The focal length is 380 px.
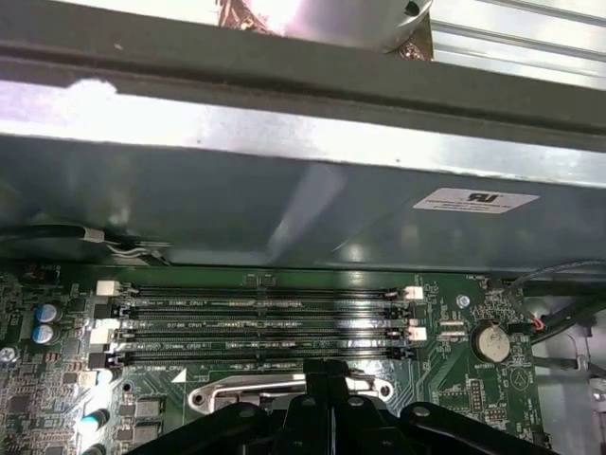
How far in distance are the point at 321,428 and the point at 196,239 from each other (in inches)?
3.44

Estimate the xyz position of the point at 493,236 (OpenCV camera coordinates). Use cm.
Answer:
(7.3, 0.1, 14.2)

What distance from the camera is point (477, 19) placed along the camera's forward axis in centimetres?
31.3

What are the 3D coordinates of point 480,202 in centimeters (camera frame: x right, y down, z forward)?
(5.1, -0.9, 10.6)

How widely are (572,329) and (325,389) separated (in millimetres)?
223

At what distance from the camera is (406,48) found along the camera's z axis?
274mm

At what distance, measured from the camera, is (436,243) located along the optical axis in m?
0.151

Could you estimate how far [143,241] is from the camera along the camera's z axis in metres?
0.155

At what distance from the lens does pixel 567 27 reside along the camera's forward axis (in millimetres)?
331

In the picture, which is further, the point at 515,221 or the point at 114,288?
the point at 114,288

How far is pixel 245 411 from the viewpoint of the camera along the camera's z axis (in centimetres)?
10.0

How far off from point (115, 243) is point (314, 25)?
18.3 cm

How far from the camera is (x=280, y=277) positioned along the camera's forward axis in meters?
0.200

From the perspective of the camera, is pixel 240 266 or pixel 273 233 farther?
pixel 240 266

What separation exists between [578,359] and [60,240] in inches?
11.92

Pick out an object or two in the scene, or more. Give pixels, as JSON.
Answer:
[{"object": "computer case", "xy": [284, 199]}]

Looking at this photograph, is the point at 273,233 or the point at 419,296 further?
the point at 419,296

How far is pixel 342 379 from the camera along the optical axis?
13.0 cm
